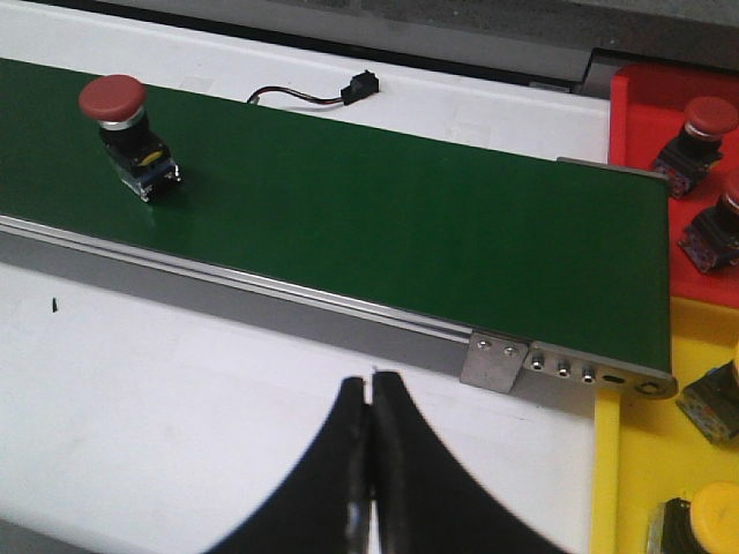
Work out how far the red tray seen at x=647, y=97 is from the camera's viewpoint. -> roughly 53.3 centimeters
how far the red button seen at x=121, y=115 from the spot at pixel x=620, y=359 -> roughly 31.8 centimeters
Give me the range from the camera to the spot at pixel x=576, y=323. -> roughly 33.1 centimeters
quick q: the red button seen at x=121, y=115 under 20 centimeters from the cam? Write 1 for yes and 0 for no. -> 0
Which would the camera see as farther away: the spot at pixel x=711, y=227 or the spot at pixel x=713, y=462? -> the spot at pixel x=711, y=227
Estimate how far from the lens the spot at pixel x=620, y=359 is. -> roughly 31.8 centimeters
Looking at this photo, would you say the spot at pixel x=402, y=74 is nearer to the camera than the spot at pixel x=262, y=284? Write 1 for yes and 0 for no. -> 0
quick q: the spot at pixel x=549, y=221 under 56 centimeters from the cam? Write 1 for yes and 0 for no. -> 1
